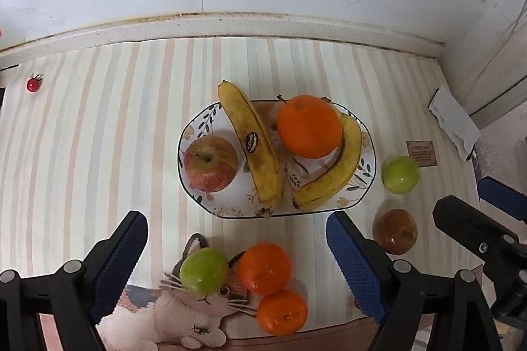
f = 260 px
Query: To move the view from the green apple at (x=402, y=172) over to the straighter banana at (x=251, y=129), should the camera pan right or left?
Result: Left
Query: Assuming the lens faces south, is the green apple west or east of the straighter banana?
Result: West
